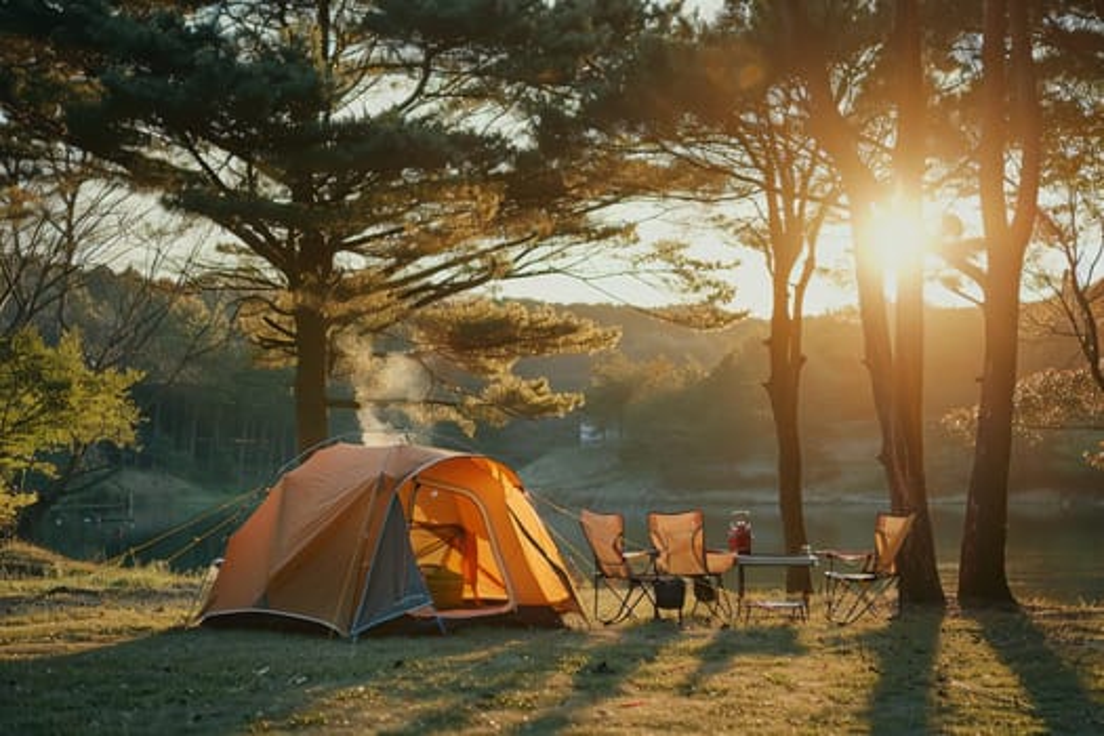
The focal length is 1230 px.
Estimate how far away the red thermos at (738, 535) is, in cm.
1033.6
